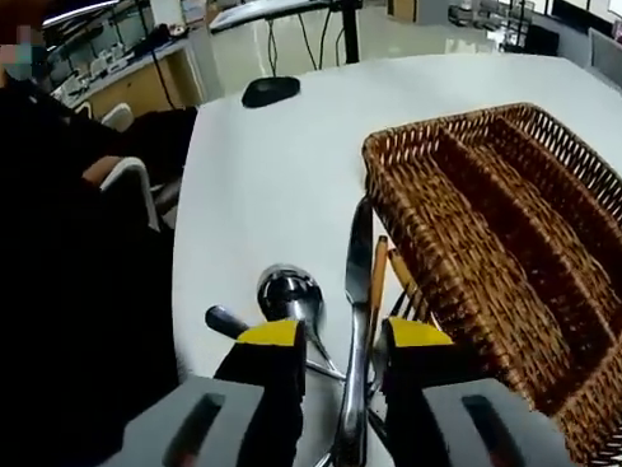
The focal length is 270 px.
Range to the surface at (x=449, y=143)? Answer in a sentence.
The camera sees the surface at (x=449, y=143) at a depth of 21.9 centimetres.
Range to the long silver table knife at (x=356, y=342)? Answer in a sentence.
The camera sees the long silver table knife at (x=356, y=342) at a depth of 17.1 centimetres.
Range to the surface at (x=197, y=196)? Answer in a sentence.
The camera sees the surface at (x=197, y=196) at a depth of 29.3 centimetres.
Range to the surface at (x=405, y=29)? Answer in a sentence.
The camera sees the surface at (x=405, y=29) at a depth of 322.0 centimetres.
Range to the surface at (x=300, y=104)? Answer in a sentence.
The camera sees the surface at (x=300, y=104) at a depth of 38.2 centimetres.
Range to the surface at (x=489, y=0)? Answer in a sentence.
The camera sees the surface at (x=489, y=0) at a depth of 275.9 centimetres.
